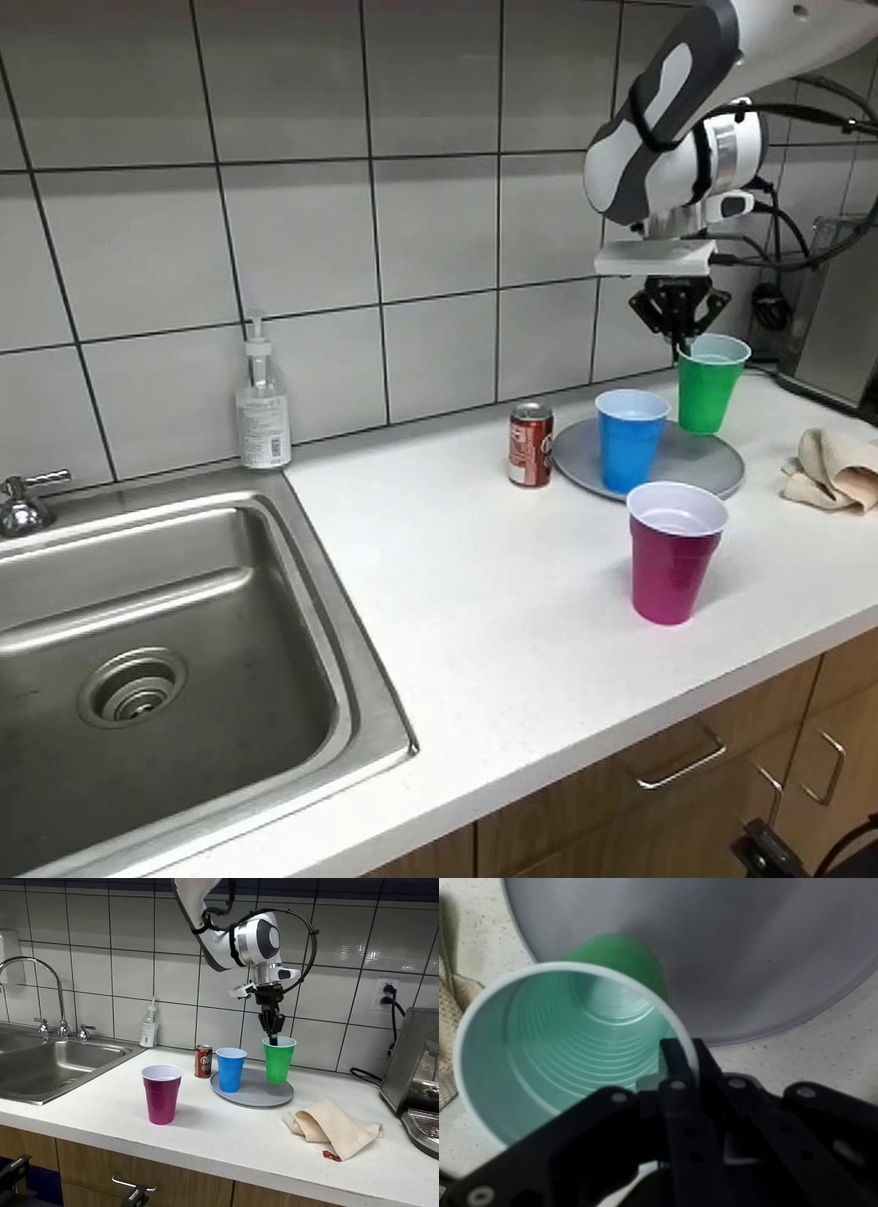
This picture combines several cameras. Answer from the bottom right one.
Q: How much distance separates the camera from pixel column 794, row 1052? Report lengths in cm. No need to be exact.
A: 36 centimeters
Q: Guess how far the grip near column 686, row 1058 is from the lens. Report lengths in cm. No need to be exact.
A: 15 centimeters
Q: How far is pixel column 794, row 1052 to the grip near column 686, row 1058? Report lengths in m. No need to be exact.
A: 0.23 meters
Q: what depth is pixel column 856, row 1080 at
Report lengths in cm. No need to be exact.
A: 37 centimeters
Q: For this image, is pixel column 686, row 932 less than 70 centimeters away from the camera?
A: yep
